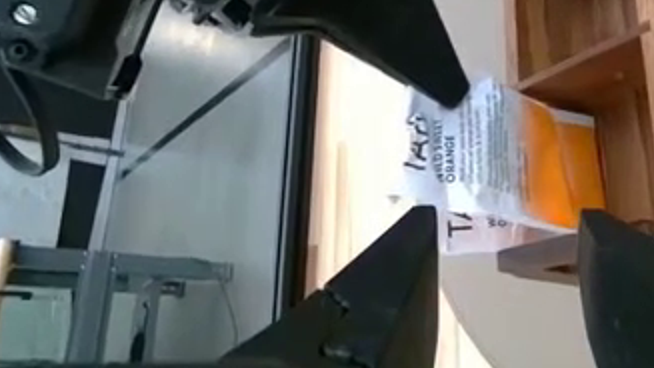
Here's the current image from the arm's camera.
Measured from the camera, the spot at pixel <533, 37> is 0.29 m away.
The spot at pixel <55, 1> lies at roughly 0.17 m from the camera.
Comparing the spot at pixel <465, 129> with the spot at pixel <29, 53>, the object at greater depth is the spot at pixel <465, 129>.
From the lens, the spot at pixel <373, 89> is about 0.49 m away.
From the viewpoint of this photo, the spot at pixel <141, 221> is 3.91 m away.
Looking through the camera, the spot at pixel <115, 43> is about 0.19 m away.
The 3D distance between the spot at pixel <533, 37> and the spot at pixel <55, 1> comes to 0.20 m.
